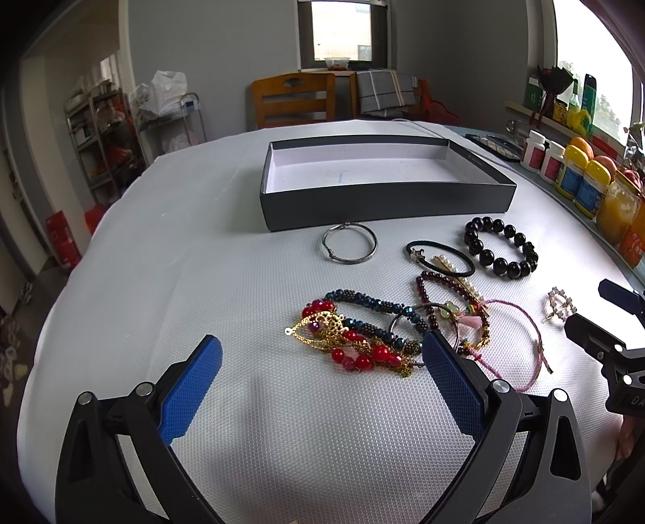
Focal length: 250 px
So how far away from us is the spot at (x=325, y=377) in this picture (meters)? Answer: ~0.131 m
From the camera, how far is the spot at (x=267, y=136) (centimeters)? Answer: ~49.3 cm
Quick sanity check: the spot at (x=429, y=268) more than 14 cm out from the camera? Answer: yes
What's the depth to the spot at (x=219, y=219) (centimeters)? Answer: ~25.4 cm
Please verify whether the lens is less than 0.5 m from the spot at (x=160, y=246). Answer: yes
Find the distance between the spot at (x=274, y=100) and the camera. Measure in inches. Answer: ~41.0 in
